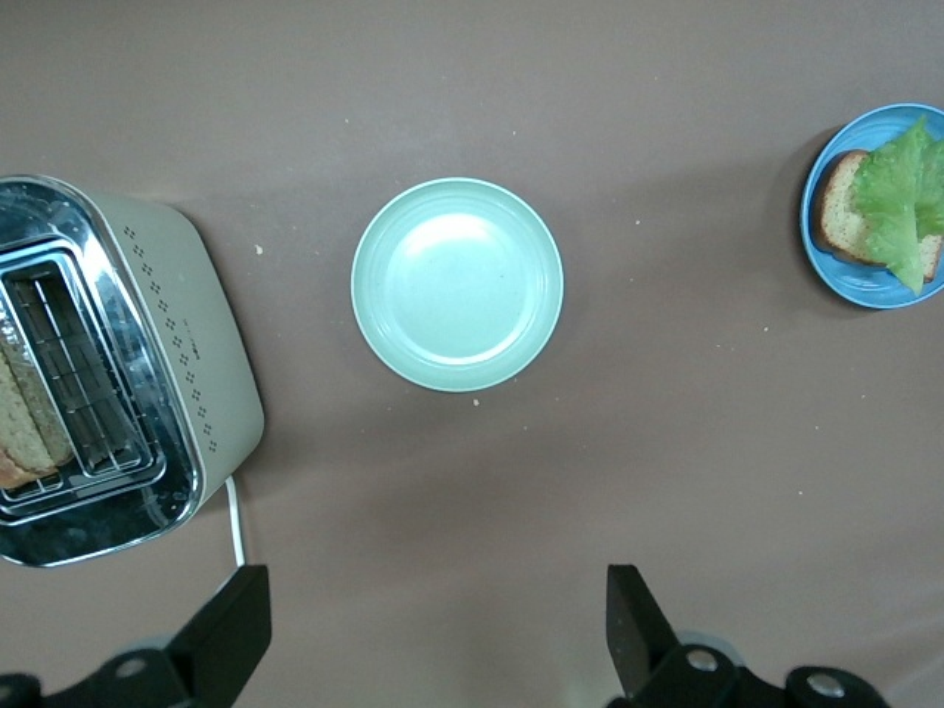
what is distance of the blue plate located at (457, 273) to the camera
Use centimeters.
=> About 54.7 cm.
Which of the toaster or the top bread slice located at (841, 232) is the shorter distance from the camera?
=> The toaster is closer to the camera.
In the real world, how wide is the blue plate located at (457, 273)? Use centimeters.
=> It measures about 19.8 cm.
